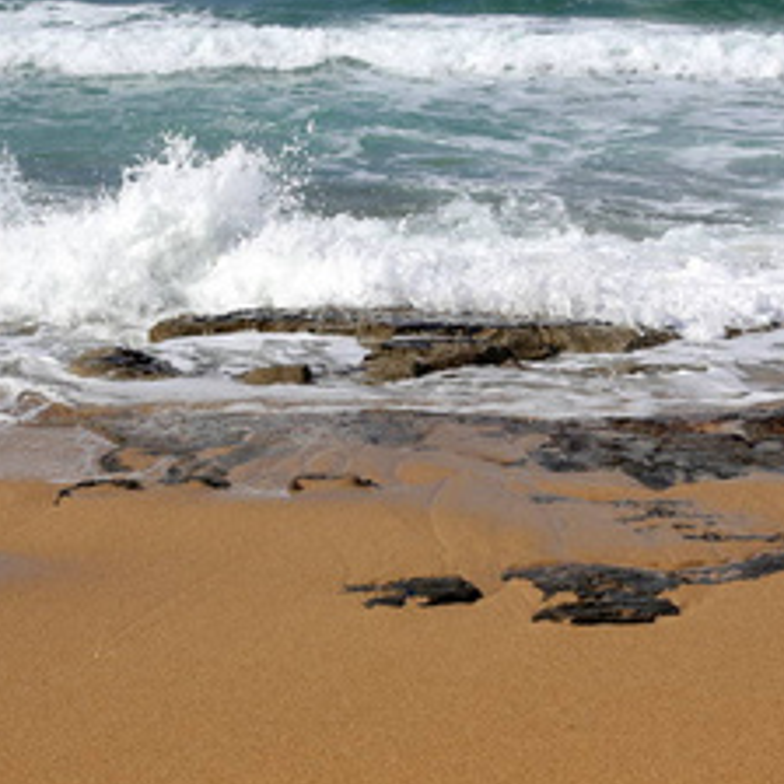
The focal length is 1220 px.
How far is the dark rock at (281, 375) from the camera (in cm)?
602.5
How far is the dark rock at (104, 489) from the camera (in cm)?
450.0
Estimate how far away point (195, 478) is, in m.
4.59
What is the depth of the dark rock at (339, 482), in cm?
454.7
